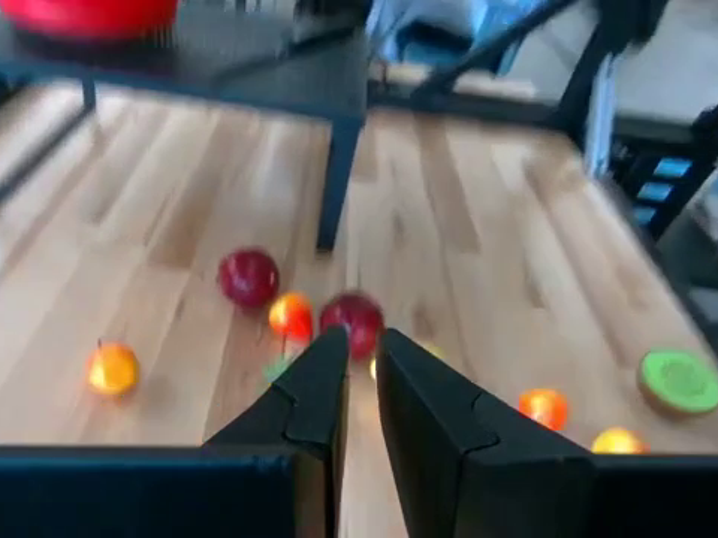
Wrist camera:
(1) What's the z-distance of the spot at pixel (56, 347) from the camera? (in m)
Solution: 0.314 m
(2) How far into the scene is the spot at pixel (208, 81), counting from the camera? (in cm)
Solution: 34.6 cm
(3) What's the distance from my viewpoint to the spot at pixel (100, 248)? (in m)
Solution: 0.390 m
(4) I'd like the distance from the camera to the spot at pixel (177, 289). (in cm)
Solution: 37.4 cm
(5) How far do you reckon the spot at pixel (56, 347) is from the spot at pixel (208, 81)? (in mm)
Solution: 217 mm
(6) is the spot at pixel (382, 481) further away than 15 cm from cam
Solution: Yes
